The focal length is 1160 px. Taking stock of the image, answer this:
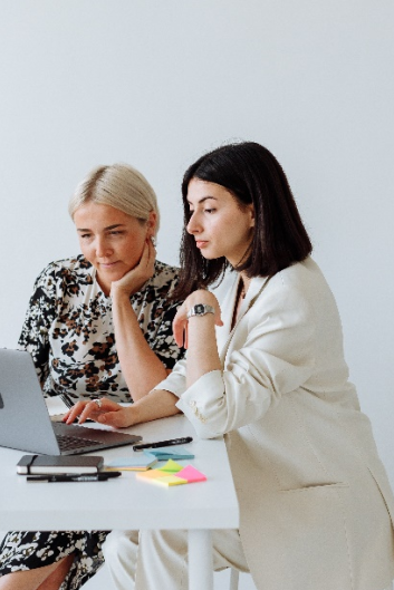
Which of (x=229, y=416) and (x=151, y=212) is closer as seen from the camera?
(x=229, y=416)

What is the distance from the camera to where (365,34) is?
297cm

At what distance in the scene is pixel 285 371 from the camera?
7.22ft

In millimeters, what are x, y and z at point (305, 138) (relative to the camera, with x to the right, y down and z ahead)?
(278, -402, 2991)

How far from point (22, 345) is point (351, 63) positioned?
3.61 ft

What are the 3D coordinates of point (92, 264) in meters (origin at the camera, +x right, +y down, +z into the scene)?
(-0.25, -0.07, 2.73)

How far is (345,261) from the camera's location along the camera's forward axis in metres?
3.03

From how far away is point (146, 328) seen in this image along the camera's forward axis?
2.69 m

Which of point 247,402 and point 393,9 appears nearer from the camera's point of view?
point 247,402

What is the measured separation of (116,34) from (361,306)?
37.3 inches

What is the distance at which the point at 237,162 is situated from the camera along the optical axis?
234 centimetres

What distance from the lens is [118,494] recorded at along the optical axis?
69.5 inches

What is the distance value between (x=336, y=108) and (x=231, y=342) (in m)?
0.88

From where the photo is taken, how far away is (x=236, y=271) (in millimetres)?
2462

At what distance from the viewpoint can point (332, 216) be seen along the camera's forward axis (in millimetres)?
3014

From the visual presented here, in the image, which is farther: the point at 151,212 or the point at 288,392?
the point at 151,212

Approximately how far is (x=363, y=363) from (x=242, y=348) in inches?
34.3

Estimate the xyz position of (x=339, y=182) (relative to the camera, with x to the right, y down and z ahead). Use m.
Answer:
(0.37, -0.29, 3.00)

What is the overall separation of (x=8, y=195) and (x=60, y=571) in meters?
1.08

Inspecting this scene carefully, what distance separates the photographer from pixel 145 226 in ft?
8.78

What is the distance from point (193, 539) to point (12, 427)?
0.46 metres
